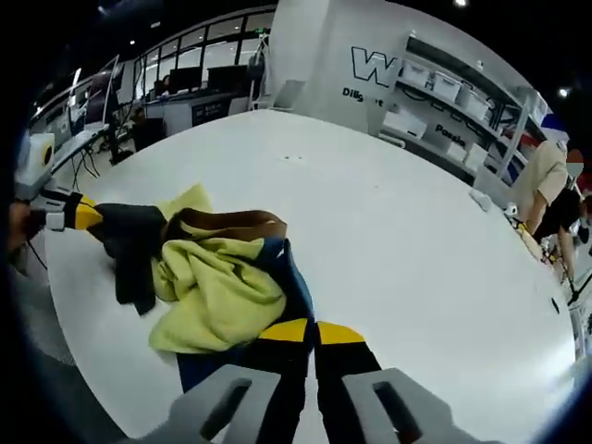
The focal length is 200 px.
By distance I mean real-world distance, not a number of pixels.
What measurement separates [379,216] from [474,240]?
12.38 inches

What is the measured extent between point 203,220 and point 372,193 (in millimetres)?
343

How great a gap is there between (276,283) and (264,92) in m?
2.60

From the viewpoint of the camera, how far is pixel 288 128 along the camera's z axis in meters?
0.68

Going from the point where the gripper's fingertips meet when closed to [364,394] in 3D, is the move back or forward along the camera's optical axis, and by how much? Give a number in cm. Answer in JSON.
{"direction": "back", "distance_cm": 8.4}

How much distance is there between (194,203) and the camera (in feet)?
0.85

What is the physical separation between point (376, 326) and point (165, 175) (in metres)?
0.48

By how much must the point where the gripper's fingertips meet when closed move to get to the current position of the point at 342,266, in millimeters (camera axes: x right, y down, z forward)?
(36, -9, 122)

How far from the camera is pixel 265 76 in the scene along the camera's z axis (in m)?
1.79

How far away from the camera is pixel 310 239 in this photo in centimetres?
27.5

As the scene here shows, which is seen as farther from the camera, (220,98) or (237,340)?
(220,98)

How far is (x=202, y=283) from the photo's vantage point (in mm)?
146

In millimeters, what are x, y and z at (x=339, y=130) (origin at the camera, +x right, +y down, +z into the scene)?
(146, -456, 792)

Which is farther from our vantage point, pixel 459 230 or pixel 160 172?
pixel 459 230

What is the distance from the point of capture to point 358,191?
401mm

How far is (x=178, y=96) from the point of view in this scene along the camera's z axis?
156.8cm

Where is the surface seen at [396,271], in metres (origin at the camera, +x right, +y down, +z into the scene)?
(0.130, 0.058, 0.259)

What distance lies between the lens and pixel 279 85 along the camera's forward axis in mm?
1897

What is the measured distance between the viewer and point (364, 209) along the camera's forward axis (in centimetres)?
35.5

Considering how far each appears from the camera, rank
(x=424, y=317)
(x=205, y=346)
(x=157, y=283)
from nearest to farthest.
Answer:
(x=205, y=346), (x=157, y=283), (x=424, y=317)

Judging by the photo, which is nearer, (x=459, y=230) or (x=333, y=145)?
(x=459, y=230)

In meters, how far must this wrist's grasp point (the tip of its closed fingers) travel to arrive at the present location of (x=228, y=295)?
0.08

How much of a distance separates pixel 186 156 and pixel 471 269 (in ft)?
2.33

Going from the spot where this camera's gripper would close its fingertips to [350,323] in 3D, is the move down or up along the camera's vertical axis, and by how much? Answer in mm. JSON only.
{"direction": "down", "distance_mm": 45}

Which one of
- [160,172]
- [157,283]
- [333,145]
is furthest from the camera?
[333,145]

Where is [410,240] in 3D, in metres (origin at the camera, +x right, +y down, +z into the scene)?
(0.184, 0.017, 0.314)

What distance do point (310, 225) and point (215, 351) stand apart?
0.712ft
